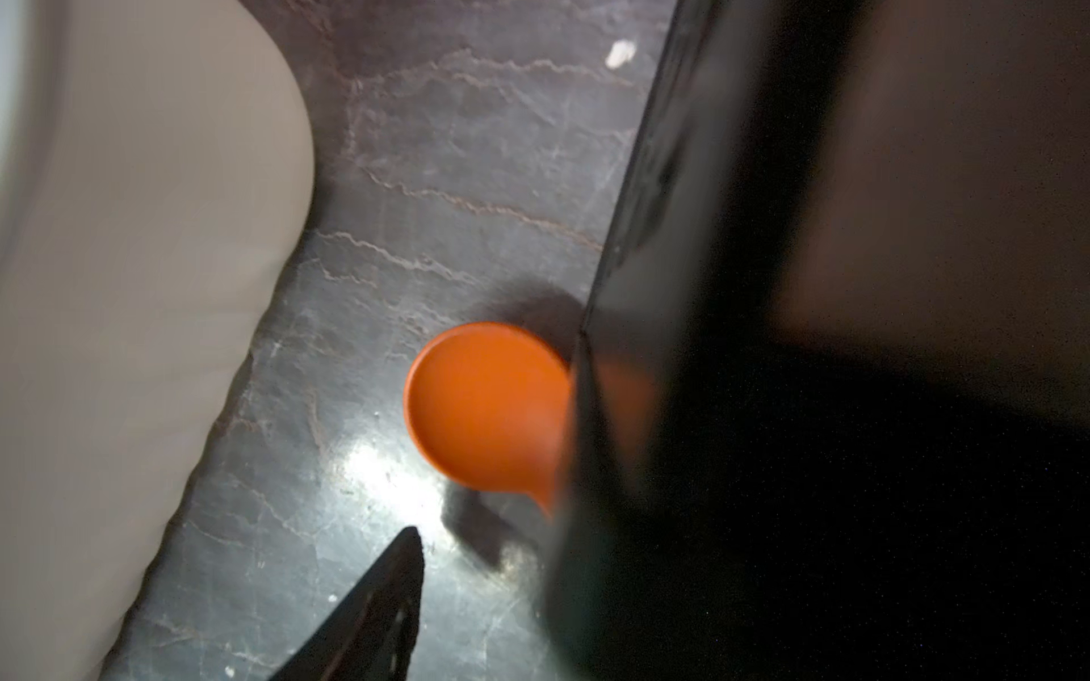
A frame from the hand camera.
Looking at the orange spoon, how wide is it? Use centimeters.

3.8 cm

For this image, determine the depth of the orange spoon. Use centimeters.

9.0 cm

